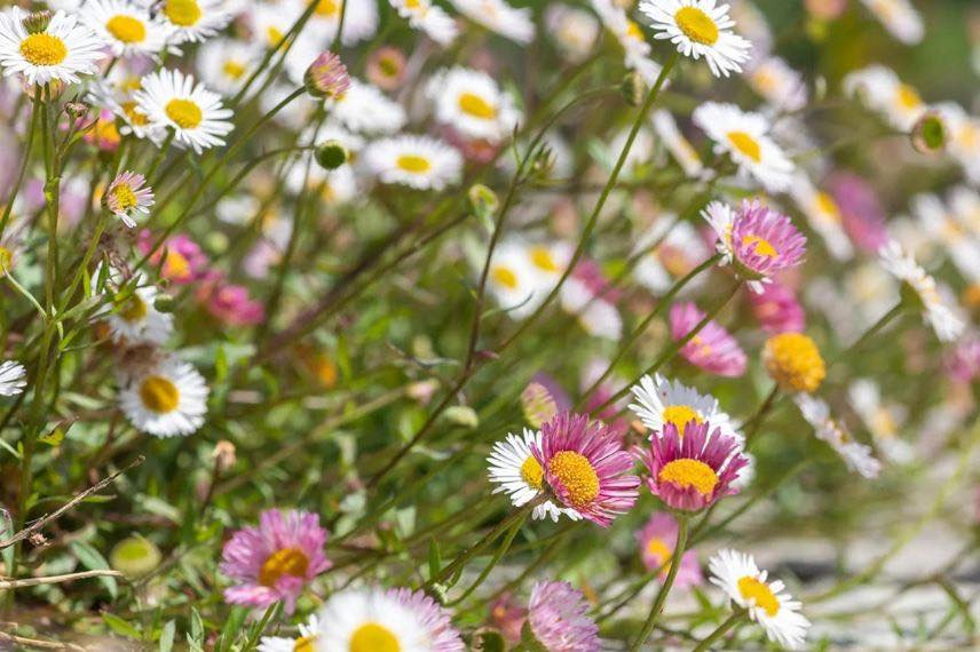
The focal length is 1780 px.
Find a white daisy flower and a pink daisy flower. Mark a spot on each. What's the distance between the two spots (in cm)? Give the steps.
White daisy flower: at (677, 407), depth ≈ 26.5 cm
Pink daisy flower: at (586, 468), depth ≈ 24.5 cm
Gap in the image plane ≈ 1.6 cm
Depth gap = 26.5 - 24.5 = 2.0 cm
Straight-line distance = √(gap in the image plane² + depth gap²) = √(1.6² + 2.0²) = 2.6 cm
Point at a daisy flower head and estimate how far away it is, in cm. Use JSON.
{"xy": [274, 558], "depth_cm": 26.5}
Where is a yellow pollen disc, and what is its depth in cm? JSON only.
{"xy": [795, 362], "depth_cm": 29.7}
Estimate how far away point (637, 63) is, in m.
0.309
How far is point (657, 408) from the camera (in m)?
0.261
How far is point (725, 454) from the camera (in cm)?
24.7
